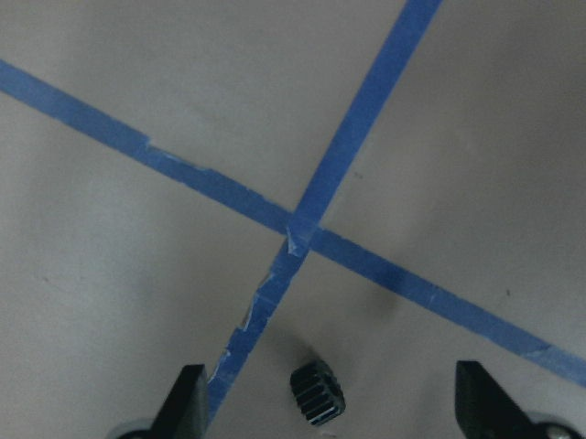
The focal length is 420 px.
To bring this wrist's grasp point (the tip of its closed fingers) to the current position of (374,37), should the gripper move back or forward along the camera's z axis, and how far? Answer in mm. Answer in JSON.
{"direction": "back", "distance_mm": 19}

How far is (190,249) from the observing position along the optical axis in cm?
16.1

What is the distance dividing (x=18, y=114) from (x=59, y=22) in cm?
3.6

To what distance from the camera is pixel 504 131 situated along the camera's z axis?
0.147m

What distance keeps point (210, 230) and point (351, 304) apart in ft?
0.200

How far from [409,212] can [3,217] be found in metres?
0.153

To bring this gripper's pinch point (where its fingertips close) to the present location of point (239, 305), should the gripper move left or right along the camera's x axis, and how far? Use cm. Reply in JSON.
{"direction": "left", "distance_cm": 3.4}

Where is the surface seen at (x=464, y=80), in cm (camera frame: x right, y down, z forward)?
(5.7, -4.7, 14.3)

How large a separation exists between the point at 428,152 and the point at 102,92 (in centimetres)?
11.6

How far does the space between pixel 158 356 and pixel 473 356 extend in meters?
0.127

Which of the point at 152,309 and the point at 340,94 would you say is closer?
the point at 340,94

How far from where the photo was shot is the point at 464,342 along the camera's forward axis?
0.167m

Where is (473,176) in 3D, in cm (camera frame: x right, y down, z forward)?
(6.3, -1.6, 15.1)

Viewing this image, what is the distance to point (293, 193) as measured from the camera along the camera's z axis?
15.5 cm

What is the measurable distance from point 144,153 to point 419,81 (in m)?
0.099

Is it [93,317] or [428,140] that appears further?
[93,317]

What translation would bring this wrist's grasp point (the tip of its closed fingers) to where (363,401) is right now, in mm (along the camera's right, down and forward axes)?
(16, 17, 15)

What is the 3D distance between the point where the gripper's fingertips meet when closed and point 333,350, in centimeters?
1.2

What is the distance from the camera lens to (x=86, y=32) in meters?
0.143

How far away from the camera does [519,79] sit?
0.468 feet

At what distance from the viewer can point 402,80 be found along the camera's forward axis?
0.144m

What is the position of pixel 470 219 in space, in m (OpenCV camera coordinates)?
(0.064, -0.001, 0.155)

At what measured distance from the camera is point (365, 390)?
0.571ft

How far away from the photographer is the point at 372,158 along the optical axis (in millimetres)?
151

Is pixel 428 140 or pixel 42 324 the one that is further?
pixel 42 324
